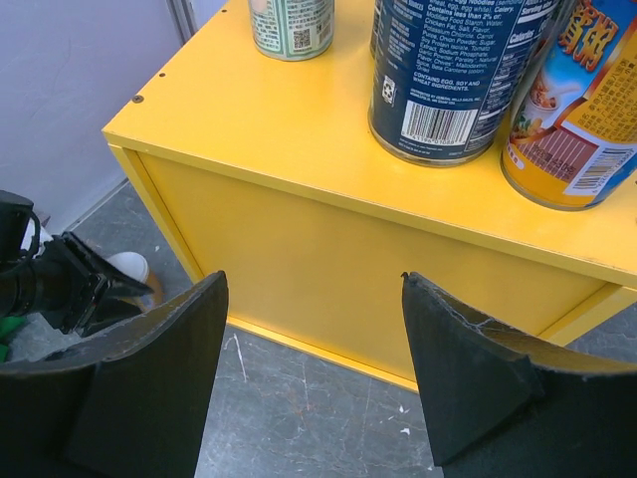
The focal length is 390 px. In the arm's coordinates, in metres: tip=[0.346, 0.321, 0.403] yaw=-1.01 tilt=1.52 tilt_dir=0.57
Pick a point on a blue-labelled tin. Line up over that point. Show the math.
Blue-labelled tin: at (452, 57)
Where the gripper would land: (320, 445)
Error right in the image ≈ 0.064 m
Error up in the image ≈ 0.100 m
Image right, in the arm's axes = (cos(yaw), sin(yaw)) = (cos(-1.01), sin(-1.01)) = (0.532, -0.847)
Image up, in the arm's axes = (-sin(yaw), cos(yaw)) = (0.847, 0.532)
Move = error right · image right + error up · image up = 0.064 · (0.532, -0.847) + 0.100 · (0.847, 0.532) = (0.119, -0.001) m
Target = tip + move = (0.346, 0.321) + (0.119, -0.001) = (0.465, 0.320) m
Length of the move = √(0.119² + (-0.001)²) = 0.119 m
Lined up before the move (within 0.02 m)? 0.119 ≥ 0.02, so no
